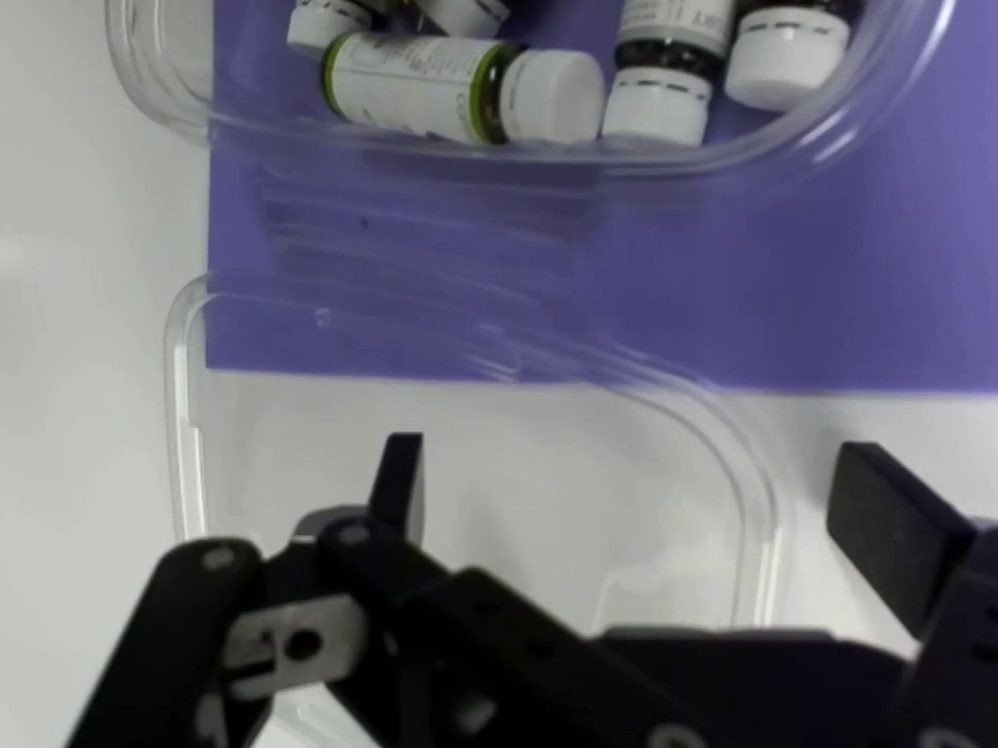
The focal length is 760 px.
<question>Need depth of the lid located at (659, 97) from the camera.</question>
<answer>about 16.0cm</answer>
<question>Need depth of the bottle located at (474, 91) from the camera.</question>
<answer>about 17.2cm</answer>
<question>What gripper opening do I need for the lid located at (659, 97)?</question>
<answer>about 1.4cm</answer>
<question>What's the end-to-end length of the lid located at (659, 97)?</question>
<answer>about 2.1cm</answer>
